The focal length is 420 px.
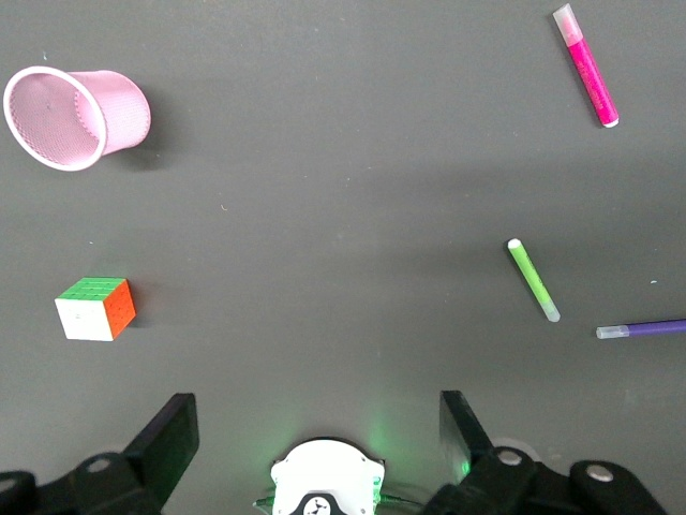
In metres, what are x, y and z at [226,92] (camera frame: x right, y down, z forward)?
(-0.130, -0.184, 0.449)

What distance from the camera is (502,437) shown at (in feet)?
2.135

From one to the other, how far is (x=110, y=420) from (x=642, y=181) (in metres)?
0.828

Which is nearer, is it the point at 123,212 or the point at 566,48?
the point at 566,48

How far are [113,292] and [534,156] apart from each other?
536 mm

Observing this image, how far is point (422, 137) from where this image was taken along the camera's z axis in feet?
1.514

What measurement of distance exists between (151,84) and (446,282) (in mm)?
416

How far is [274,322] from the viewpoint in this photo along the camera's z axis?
1.888 feet

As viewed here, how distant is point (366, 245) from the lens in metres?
0.520

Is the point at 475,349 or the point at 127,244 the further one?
the point at 475,349

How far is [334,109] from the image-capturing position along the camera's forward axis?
1.483 ft

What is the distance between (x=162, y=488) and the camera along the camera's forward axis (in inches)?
4.79

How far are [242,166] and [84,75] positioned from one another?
0.561 feet

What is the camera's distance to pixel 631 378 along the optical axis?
592 millimetres

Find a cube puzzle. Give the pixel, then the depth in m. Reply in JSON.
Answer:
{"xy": [97, 308], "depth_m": 0.507}

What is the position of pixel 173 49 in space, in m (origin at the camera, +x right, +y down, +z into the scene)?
(-0.182, -0.223, 0.433)

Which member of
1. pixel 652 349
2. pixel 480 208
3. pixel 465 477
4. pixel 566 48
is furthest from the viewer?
pixel 652 349

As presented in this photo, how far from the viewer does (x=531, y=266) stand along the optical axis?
1.676ft
